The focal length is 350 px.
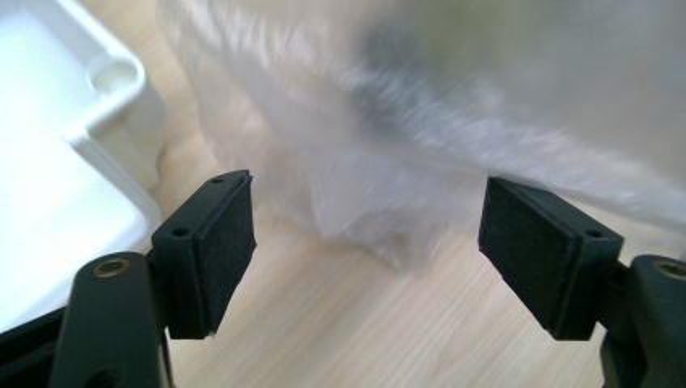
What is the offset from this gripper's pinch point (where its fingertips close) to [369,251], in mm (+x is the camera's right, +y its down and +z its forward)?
(5, 25, 77)

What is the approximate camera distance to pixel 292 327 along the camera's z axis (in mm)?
174

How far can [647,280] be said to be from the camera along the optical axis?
0.062m

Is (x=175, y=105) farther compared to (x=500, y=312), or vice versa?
(x=175, y=105)

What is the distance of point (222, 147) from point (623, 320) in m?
0.180

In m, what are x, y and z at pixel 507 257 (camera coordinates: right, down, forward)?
(0.044, 0.017, 0.092)

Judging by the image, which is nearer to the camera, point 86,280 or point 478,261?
point 86,280

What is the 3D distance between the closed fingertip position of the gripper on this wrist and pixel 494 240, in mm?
36

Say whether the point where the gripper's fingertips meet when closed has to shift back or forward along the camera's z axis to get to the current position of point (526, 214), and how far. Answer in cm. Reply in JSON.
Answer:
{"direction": "back", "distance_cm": 2.9}

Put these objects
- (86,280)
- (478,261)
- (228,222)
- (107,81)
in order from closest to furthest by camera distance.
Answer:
(86,280) → (228,222) → (107,81) → (478,261)

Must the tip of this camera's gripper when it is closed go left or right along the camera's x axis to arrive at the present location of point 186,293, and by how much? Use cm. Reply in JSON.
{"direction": "left", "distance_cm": 4.3}

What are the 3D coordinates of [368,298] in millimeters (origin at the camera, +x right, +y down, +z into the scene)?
(14, 54, 182)

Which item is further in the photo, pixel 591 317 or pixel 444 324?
pixel 444 324

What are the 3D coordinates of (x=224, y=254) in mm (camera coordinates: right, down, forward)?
(-28, 15, 84)

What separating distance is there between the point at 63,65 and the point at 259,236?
159 millimetres

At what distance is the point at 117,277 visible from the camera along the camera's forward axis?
2.65 inches

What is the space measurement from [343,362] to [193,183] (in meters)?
0.123

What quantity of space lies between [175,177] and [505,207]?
0.551 feet

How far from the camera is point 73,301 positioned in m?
0.061

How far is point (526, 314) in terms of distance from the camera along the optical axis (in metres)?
0.185

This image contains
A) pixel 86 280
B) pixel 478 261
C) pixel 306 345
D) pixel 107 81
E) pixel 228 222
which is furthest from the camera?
pixel 478 261

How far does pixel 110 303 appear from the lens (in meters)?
0.061

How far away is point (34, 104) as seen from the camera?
19.8 cm

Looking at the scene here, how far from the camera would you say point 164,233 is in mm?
72

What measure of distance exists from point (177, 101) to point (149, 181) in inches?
2.21

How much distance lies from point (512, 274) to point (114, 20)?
0.864ft

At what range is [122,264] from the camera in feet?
0.234
